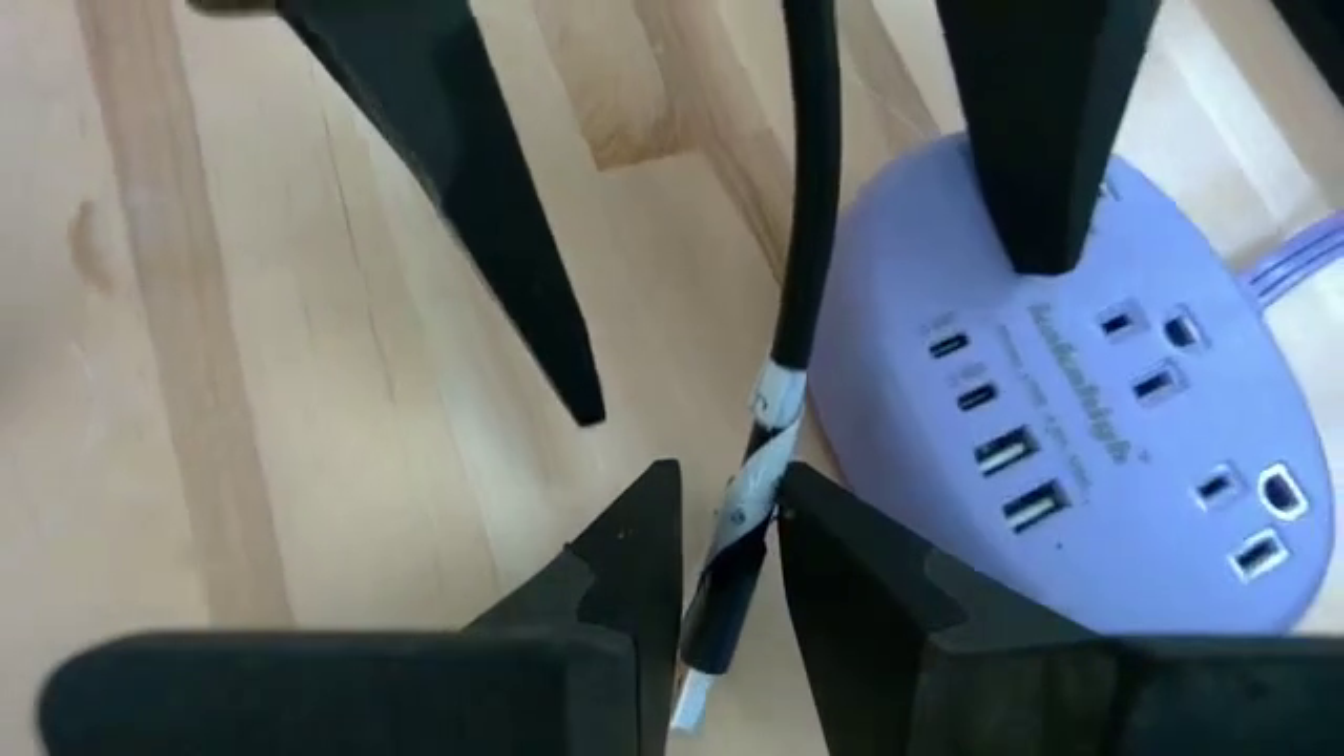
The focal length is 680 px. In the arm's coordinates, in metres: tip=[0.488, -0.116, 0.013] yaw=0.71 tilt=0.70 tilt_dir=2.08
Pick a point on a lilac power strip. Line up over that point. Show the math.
Lilac power strip: pixel (1065, 421)
Going straight down, the gripper lands at: (732, 491)
Offset right in the picture ≈ 0.063 m
Offset up in the picture ≈ 0.014 m
Picture right, in the arm's axes = (cos(yaw), sin(yaw)) = (cos(0.71), sin(0.71)) = (0.758, 0.652)
Picture up, in the arm's axes = (-sin(yaw), cos(yaw)) = (-0.652, 0.758)
Move = offset right × picture right + offset up × picture up = 0.063 × (0.758, 0.652) + 0.014 × (-0.652, 0.758) = (0.039, 0.052) m
Target = tip + move = (0.488, -0.116) + (0.039, 0.052) = (0.527, -0.064) m
Distance to move = √(0.039² + 0.052²) = 0.065 m
Lined up before moving (within 0.02 m)? 0.065 ≥ 0.02, so no
